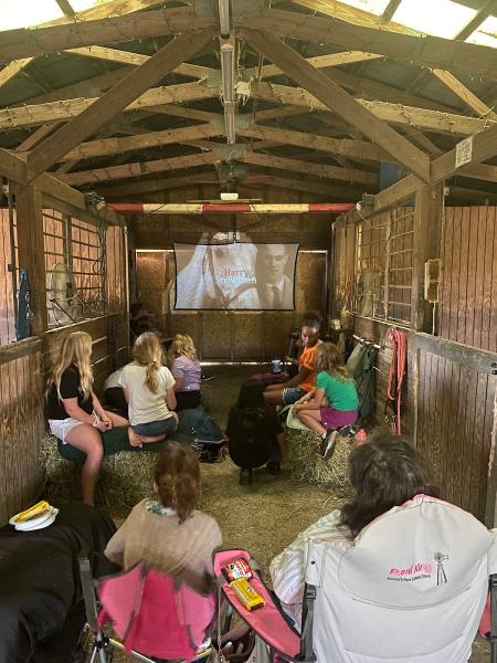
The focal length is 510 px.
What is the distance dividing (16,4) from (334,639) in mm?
3152

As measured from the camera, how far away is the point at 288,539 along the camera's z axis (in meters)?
3.00

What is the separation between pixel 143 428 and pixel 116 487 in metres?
0.43

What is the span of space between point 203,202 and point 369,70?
3.04 m

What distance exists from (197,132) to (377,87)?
189 centimetres

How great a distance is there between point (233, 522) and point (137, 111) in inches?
158

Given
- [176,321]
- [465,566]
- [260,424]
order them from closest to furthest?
[465,566], [260,424], [176,321]

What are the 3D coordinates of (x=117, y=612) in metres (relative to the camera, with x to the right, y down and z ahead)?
(-0.39, 0.84, 1.52)

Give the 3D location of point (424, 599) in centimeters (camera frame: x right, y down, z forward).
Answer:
(42, 64, 123)

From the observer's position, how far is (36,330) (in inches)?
142

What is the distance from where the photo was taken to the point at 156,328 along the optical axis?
317 inches

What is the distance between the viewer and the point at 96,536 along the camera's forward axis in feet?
6.74

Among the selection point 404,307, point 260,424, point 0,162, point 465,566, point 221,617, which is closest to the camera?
point 465,566

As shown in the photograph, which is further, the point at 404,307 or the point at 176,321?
the point at 176,321

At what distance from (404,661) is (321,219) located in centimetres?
753

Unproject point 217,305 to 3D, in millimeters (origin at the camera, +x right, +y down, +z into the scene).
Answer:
(-501, -413, 8133)

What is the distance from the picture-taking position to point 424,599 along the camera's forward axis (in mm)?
1227

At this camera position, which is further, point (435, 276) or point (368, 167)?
point (368, 167)

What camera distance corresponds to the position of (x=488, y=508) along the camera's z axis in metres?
2.48

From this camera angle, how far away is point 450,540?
1224 millimetres

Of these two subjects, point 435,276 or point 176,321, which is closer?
point 435,276

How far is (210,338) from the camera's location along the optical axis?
858 cm

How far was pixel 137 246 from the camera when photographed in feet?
27.3
